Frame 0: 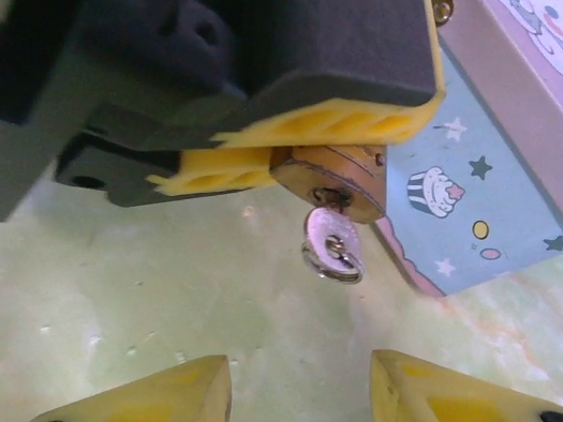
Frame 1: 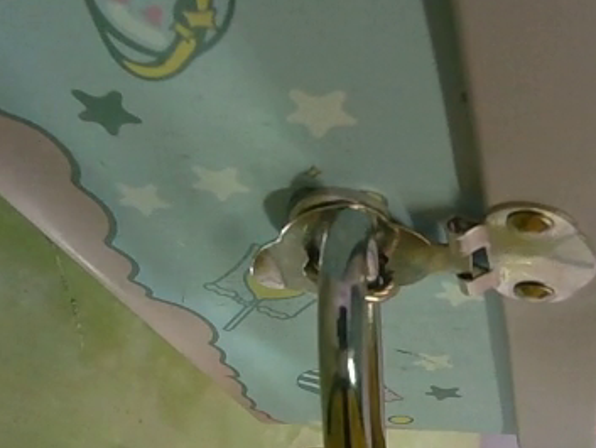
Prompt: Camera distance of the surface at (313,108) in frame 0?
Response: 6.0 cm

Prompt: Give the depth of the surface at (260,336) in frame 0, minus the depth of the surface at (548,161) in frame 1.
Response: 7.0 cm

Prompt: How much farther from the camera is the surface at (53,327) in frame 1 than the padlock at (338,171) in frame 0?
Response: 2.3 cm

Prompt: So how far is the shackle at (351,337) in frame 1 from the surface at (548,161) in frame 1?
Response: 2.7 cm

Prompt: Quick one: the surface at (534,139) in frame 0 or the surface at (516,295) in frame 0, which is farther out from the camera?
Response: the surface at (516,295) in frame 0

